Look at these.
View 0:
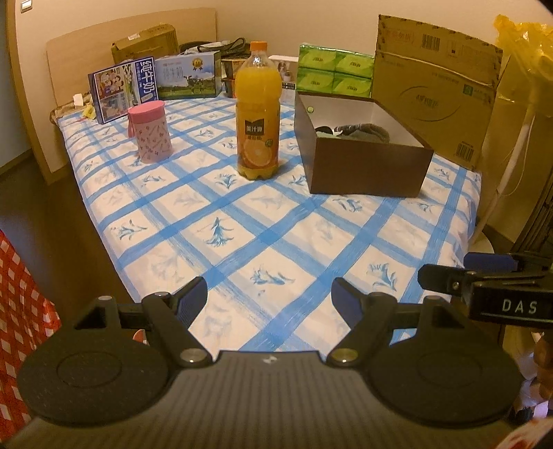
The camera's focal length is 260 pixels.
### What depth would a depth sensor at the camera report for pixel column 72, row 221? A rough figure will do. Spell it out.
one thousand two hundred nineteen millimetres

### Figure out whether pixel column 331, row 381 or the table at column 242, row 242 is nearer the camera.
pixel column 331, row 381

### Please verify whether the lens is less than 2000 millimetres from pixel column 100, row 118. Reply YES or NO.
YES

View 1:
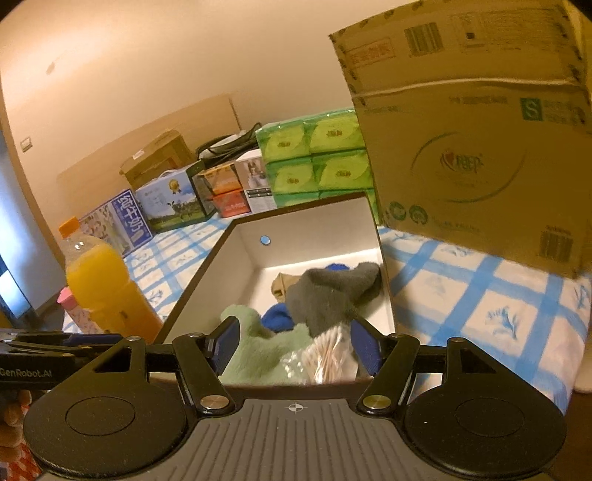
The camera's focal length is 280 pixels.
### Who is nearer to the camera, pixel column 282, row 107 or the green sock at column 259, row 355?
the green sock at column 259, row 355

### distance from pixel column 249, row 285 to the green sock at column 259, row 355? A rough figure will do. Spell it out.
two hundred twenty millimetres

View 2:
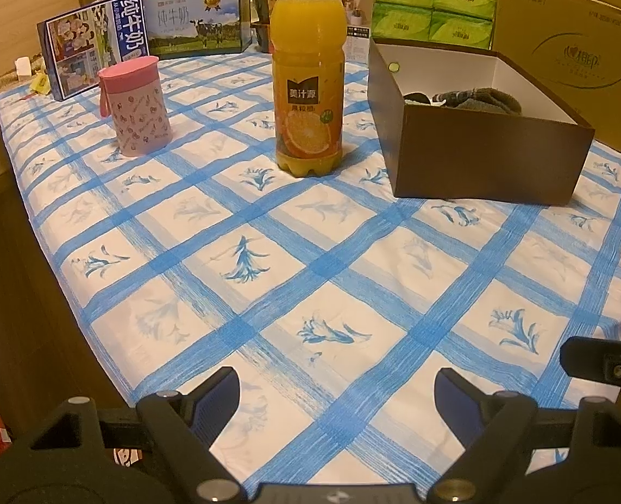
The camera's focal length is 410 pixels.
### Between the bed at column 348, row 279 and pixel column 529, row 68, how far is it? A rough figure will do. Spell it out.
six hundred twenty-nine millimetres

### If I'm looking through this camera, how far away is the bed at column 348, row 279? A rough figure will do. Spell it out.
three hundred sixty-eight millimetres

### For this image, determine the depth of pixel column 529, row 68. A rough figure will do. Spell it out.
six hundred sixty millimetres

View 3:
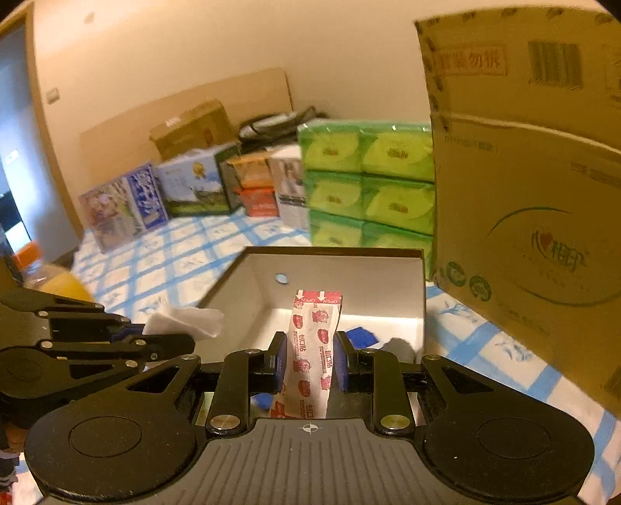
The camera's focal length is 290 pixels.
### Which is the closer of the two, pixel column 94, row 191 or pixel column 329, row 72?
pixel column 94, row 191

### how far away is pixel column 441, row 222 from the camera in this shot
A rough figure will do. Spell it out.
three hundred eighty millimetres

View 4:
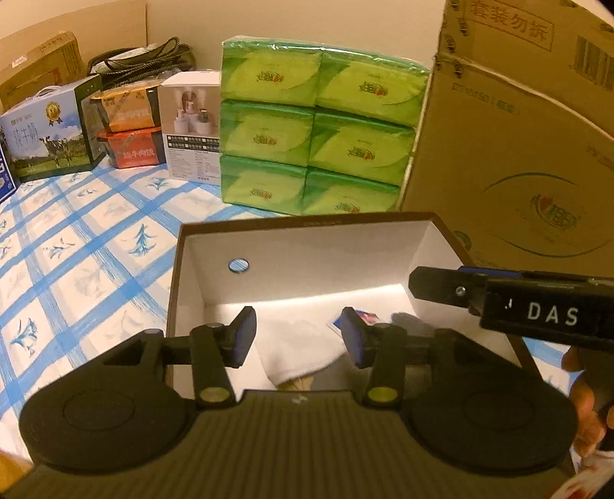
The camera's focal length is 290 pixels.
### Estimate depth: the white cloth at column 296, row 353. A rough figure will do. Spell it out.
two hundred sixty-five millimetres

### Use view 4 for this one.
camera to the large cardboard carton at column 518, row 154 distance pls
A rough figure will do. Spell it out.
two hundred thirty-five millimetres

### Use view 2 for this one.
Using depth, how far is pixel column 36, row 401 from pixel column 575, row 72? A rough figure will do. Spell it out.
one thousand four hundred fifty-eight millimetres

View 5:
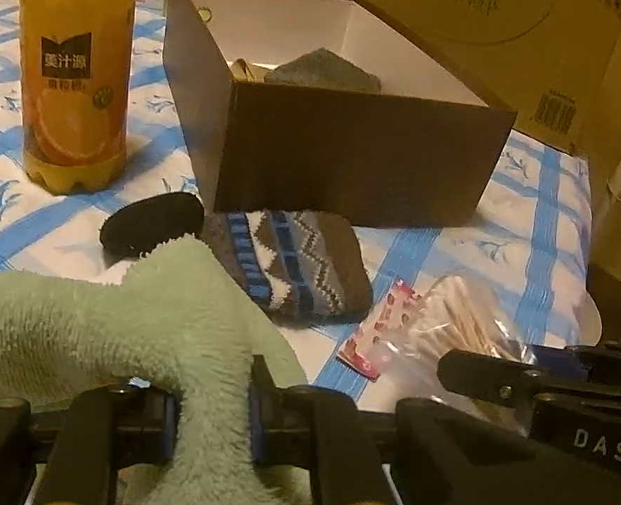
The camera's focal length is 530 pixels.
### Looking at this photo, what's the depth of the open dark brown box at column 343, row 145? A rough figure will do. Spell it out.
three hundred sixty-four millimetres

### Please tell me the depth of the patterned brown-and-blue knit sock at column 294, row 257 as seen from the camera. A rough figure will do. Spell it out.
three hundred forty-five millimetres

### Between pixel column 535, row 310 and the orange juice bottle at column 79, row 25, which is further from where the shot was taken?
pixel column 535, row 310

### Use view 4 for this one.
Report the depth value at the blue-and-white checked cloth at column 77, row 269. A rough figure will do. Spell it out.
three hundred twelve millimetres

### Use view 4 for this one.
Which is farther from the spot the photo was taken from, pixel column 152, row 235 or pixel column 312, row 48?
pixel column 152, row 235

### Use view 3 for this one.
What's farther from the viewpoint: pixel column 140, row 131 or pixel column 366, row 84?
pixel column 140, row 131

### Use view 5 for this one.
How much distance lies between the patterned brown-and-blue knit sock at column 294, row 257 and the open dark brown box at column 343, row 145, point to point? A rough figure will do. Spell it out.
eighty-seven millimetres

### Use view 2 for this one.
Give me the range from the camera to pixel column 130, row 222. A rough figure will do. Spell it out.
four hundred forty-two millimetres

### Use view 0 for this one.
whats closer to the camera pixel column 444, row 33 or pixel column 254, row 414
pixel column 254, row 414

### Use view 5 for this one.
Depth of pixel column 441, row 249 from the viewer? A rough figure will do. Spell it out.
four hundred nineteen millimetres

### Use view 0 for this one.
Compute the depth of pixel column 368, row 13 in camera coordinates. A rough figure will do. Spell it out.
nine hundred sixty-seven millimetres

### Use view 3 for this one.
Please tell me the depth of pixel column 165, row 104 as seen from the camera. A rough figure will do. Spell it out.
one thousand three hundred seven millimetres

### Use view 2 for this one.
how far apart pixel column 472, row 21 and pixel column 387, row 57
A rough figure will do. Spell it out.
two hundred forty millimetres

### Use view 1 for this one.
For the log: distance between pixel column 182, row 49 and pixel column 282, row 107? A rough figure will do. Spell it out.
nine hundred fifty-eight millimetres

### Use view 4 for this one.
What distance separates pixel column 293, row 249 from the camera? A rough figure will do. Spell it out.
two hundred sixty-four millimetres

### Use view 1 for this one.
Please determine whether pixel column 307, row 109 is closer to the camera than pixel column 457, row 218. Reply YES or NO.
NO

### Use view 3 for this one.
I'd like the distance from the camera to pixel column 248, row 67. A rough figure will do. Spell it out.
one thousand four hundred sixty-two millimetres

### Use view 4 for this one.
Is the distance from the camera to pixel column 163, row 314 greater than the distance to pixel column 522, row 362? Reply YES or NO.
YES

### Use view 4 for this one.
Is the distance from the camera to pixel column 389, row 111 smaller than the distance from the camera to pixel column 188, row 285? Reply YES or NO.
NO

